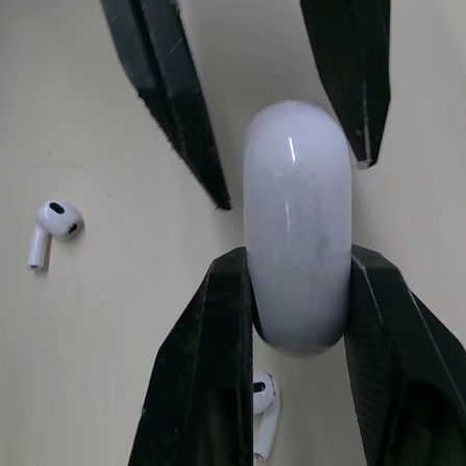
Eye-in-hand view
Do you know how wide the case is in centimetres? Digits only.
2.1
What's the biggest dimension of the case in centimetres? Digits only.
5.1
